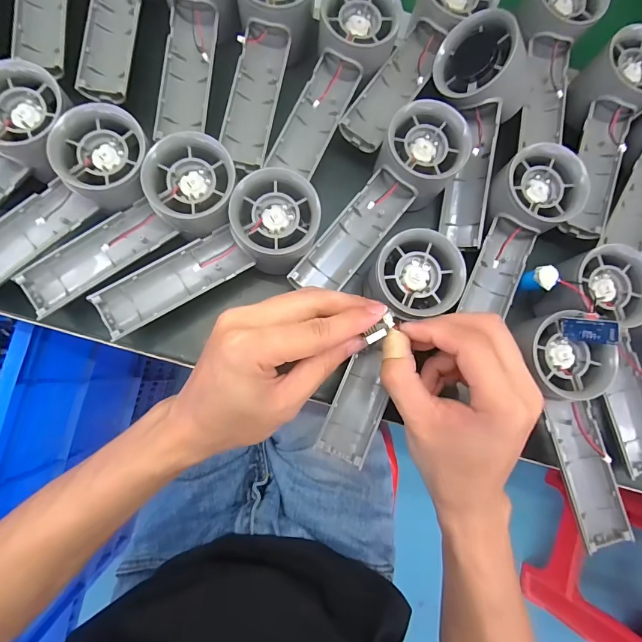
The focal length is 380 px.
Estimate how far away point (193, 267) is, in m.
0.229
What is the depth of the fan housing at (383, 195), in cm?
25.6
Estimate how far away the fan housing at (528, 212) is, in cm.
27.0
